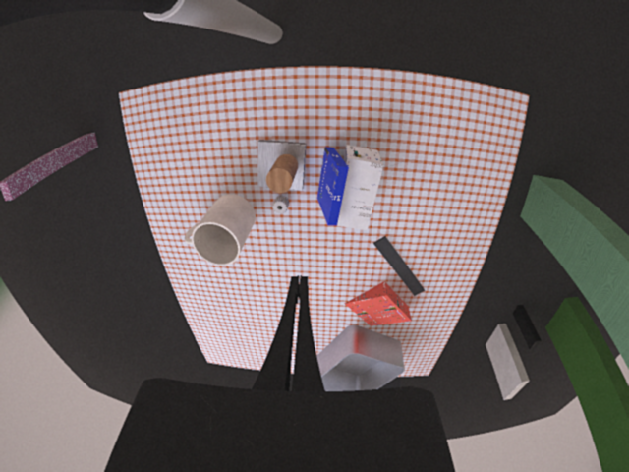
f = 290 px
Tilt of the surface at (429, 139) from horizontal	0 deg
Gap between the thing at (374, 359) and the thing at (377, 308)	13 millimetres
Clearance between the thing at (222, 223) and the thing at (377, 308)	271 millimetres
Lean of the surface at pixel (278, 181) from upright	90 deg
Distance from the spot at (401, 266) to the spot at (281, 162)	320 millimetres
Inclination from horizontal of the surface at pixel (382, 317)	22 deg
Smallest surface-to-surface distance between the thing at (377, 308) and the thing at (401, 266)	29 millimetres
